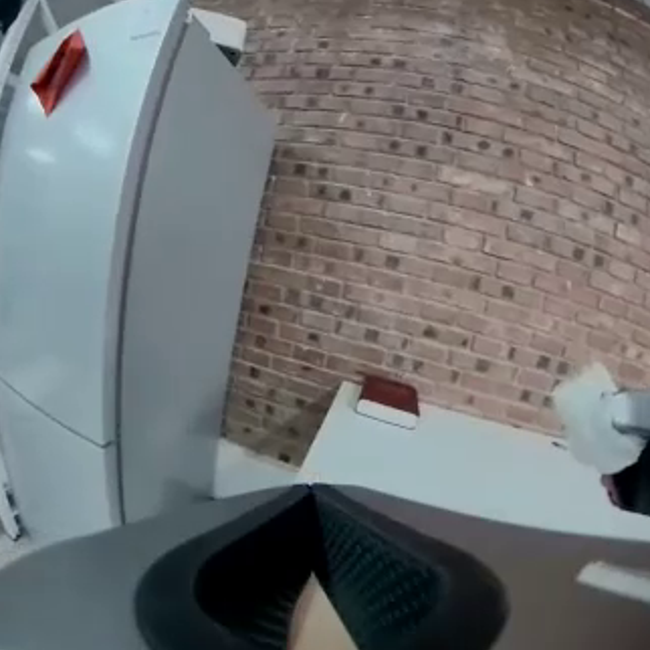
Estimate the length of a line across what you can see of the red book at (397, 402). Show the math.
True span: about 16.1 cm
Edge pixels: (360, 392), (418, 409)
Apparent span = sqrt((418 - 360)^2 + (409 - 392)^2) = 60 px
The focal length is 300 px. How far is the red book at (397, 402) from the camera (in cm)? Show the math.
Depth = focal length * true span / apparent span = 300 * 16.1 / 60 = 80.5 cm
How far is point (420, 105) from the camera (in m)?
0.78
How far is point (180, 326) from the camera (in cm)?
67.7
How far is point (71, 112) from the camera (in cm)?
38.9
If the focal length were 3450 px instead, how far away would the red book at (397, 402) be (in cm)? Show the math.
Depth = focal length * true span / apparent span = 3450 * 16.1 / 60 = 925.8 cm
